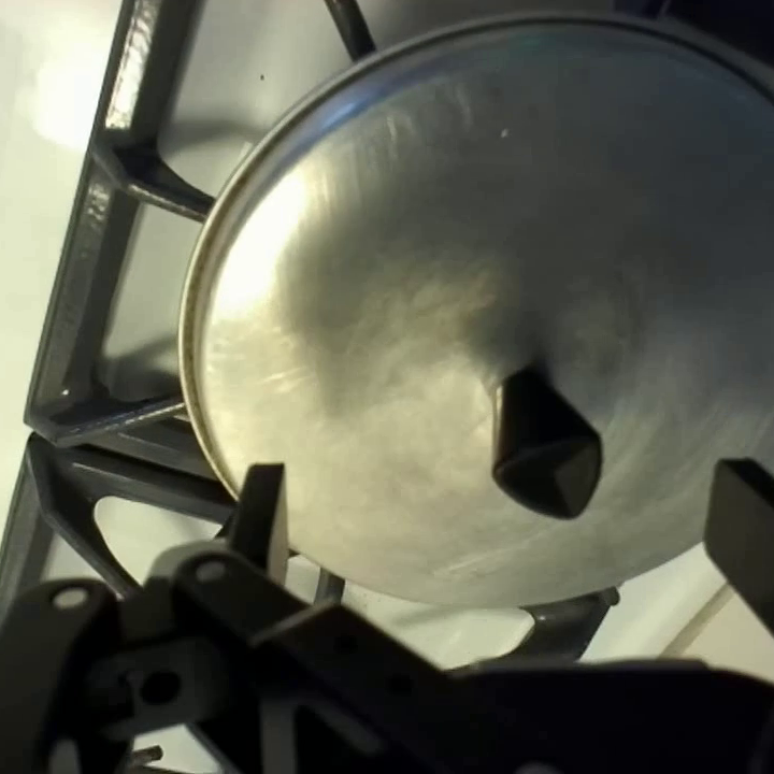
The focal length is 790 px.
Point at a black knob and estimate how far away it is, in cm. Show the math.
Pixel: (549, 440)
Opposite edges: (497, 405), (588, 502)
Size in pixels = √((588 - 497)² + (502 - 405)²) = 133 px
Real size ≈ 2.8 cm
Distance = focal length · real size / size in pixels = 790 · 2.8 / 133 = 16.6 cm
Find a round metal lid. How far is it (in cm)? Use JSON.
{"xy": [415, 269], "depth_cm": 17.1}
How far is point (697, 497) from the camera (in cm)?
20.2
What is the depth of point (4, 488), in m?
0.325
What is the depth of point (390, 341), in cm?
17.9
